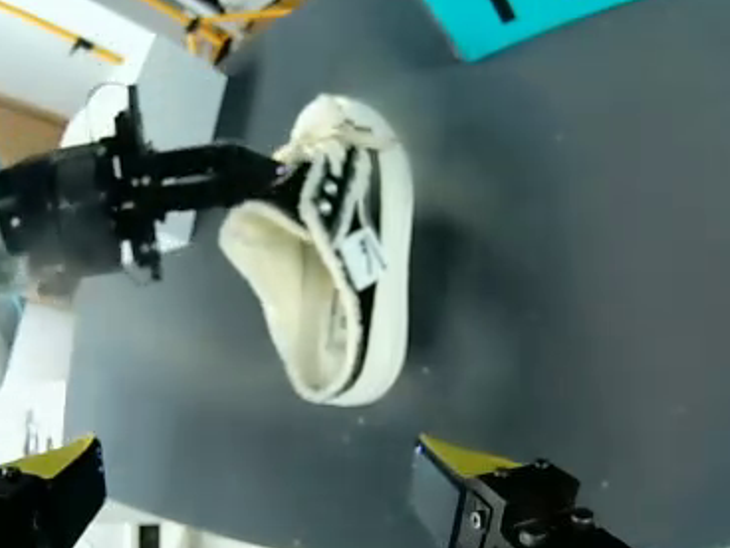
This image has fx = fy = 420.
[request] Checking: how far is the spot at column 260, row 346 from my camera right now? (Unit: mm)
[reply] Roughly 377 mm
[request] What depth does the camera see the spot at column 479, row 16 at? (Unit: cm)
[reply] Roughly 28.9 cm
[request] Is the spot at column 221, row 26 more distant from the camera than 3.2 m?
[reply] No
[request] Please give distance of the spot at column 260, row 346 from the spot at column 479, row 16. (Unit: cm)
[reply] Roughly 35.0 cm
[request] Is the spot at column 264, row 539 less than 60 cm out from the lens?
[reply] Yes
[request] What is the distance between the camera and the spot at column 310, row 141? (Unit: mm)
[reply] Roughly 292 mm
